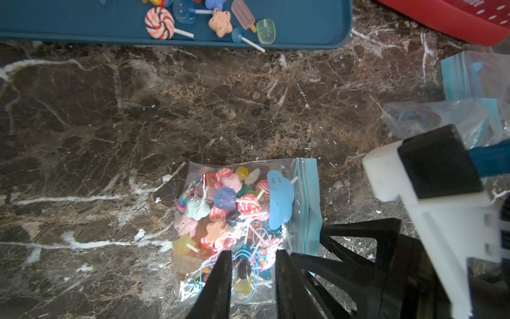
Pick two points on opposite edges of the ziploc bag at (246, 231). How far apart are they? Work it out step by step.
Actual size ≈ 14.6 cm
Edges: (178, 234), (320, 228)
Size in pixels = sqrt((320 - 178)^2 + (234 - 228)^2) = 142 px
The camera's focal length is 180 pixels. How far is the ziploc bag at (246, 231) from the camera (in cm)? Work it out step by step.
Distance = focal length * actual size / size in pixels = 180 * 14.6 / 142 = 18.5 cm
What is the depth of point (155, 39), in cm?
17.1
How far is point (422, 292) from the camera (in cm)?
10.5
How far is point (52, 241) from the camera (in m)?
0.164
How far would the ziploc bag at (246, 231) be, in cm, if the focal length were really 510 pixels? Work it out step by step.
Distance = focal length * actual size / size in pixels = 510 * 14.6 / 142 = 52.4 cm
